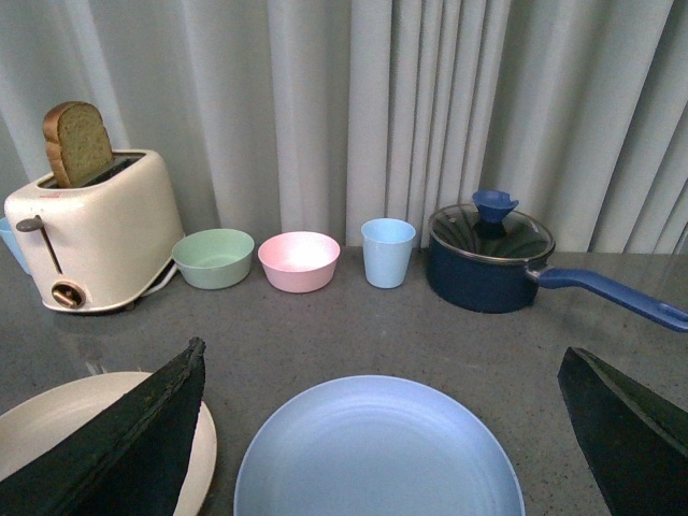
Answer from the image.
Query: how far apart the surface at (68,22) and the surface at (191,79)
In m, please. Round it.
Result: Just about 0.19 metres.
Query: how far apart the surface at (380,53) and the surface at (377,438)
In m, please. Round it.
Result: Just about 0.46 metres.
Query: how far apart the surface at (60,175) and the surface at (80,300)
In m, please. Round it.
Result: Just about 0.16 metres.
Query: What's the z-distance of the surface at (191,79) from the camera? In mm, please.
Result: The depth is 591 millimetres.
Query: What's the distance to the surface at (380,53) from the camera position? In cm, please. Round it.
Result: The camera is 55 centimetres from the surface at (380,53).
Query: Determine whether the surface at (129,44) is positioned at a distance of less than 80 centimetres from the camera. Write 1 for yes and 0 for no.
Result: 1
